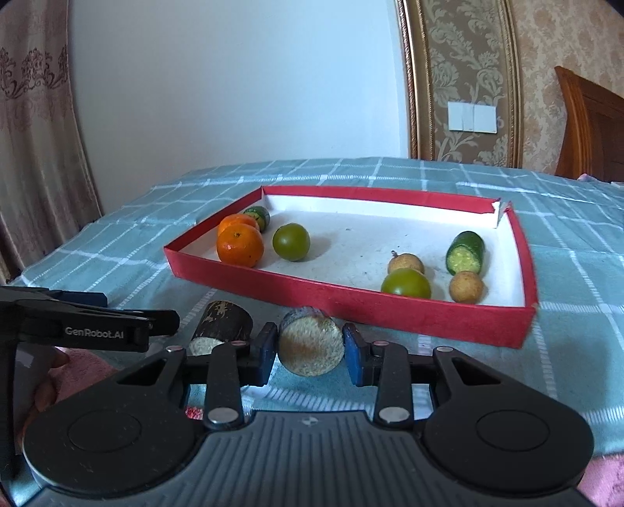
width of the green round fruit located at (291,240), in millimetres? About 34mm.
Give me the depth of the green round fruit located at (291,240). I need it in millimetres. About 257mm.
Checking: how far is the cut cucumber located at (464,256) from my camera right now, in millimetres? About 206mm.
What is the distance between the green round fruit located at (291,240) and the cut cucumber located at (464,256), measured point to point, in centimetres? About 14.7cm.
